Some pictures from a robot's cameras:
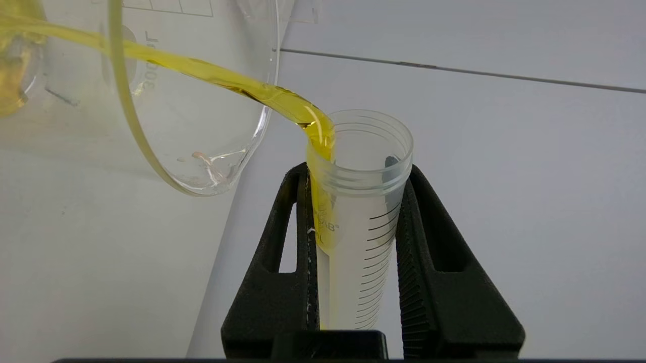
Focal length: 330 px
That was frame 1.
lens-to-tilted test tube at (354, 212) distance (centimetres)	14.4
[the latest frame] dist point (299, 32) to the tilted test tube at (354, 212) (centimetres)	35.7
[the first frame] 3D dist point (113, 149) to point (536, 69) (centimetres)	43.0
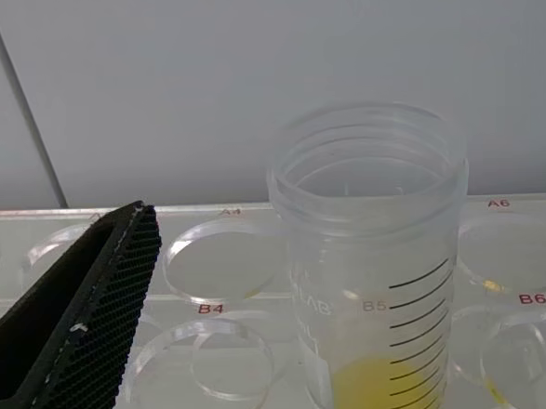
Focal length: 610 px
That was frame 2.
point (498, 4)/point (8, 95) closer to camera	point (498, 4)
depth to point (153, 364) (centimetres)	20.6
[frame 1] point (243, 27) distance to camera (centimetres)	31.4
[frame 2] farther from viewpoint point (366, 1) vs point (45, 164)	point (45, 164)
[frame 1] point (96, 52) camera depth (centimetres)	16.2
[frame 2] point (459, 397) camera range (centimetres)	18.1
